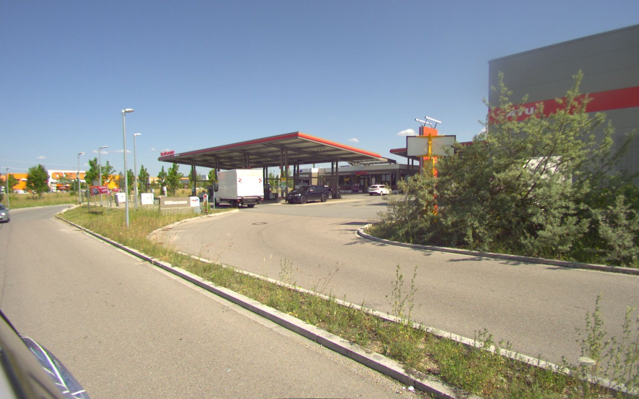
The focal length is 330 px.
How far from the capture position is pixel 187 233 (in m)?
14.5

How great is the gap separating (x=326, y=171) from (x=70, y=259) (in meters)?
53.3

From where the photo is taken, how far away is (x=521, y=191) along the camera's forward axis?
7543mm

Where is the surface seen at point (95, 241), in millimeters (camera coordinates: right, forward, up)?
(-8331, 12647, -1614)

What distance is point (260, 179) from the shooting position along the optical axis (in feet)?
89.8

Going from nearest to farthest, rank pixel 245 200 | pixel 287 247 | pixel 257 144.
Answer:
1. pixel 287 247
2. pixel 245 200
3. pixel 257 144

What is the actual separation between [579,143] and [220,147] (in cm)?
3527

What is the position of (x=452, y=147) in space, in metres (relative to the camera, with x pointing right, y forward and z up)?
(4.28, 10.30, 1.53)

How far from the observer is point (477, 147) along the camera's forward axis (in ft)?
26.5

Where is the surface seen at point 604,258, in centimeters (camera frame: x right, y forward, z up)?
(509, 584, -103)

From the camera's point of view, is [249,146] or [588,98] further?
[249,146]

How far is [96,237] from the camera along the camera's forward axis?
13697 millimetres

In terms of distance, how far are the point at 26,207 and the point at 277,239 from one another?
48.6 metres

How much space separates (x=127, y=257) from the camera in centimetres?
903

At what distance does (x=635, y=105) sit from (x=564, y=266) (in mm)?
17295

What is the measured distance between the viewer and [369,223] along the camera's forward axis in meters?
14.6

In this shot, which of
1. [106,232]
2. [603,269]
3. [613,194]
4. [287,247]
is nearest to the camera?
[603,269]

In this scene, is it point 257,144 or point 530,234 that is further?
point 257,144

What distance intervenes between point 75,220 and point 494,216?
27.0m

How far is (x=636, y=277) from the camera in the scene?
16.6ft

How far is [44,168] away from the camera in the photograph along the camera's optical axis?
165 feet

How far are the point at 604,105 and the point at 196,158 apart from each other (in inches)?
1731

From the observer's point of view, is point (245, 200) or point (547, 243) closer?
point (547, 243)
